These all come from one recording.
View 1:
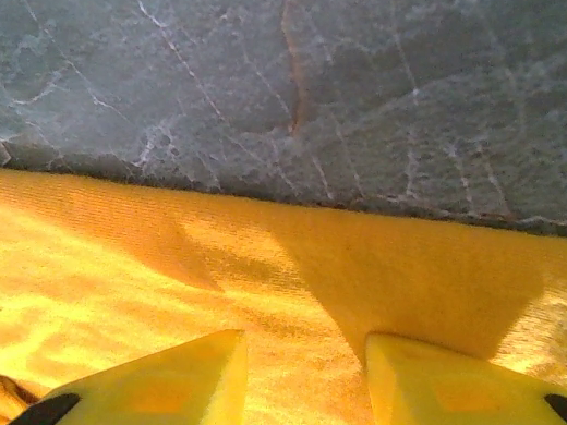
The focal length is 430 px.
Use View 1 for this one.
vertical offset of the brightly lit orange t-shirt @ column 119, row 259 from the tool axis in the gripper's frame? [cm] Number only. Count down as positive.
-1.5
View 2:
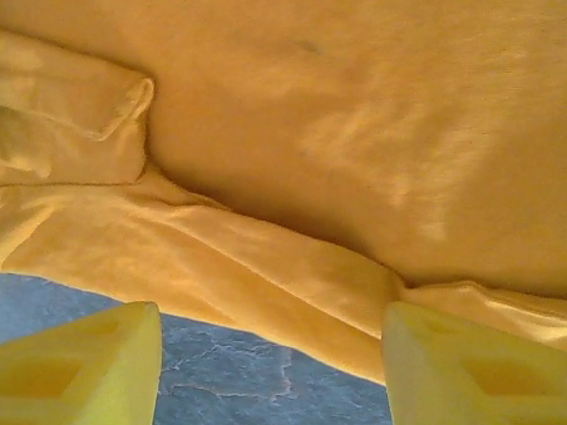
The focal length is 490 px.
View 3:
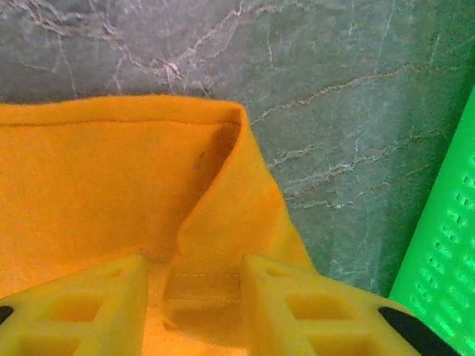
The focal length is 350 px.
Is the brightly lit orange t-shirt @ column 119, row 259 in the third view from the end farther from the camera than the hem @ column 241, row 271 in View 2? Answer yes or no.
no
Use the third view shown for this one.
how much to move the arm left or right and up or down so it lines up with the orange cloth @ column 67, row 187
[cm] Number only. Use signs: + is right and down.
-3.2, -2.4
